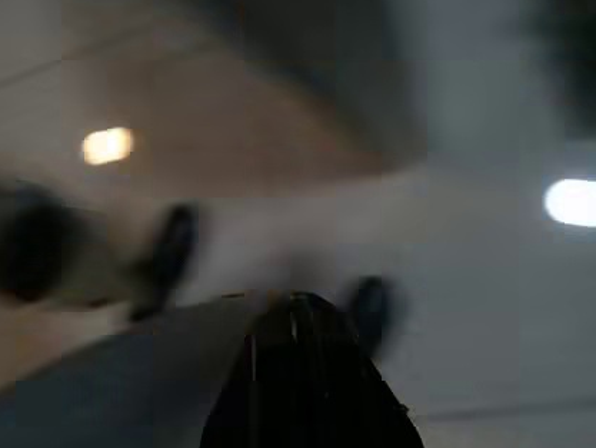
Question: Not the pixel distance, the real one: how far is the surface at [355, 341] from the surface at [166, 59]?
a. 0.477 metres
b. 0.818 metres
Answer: b

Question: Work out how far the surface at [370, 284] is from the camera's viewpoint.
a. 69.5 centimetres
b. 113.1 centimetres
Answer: a

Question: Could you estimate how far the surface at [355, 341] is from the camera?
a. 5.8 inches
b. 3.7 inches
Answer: b

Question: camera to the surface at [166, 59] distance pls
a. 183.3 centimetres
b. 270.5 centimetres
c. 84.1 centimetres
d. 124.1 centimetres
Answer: c

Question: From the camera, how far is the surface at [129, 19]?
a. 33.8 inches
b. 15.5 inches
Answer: a

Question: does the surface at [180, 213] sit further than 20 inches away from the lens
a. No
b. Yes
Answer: b

